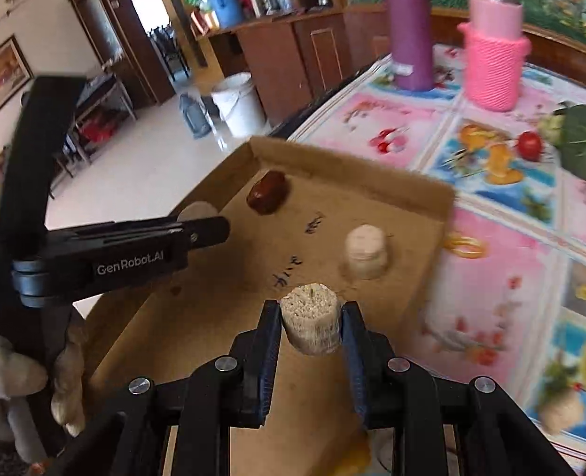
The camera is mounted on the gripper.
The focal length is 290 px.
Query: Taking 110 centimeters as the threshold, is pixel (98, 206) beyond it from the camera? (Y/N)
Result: Y
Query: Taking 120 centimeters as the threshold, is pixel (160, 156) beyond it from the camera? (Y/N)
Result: Y
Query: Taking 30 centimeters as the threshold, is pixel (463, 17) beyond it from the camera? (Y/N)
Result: Y
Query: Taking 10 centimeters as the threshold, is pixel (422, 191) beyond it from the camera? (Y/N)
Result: Y
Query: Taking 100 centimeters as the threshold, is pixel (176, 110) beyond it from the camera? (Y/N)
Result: Y
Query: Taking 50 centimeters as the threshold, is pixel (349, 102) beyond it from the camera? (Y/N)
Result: N
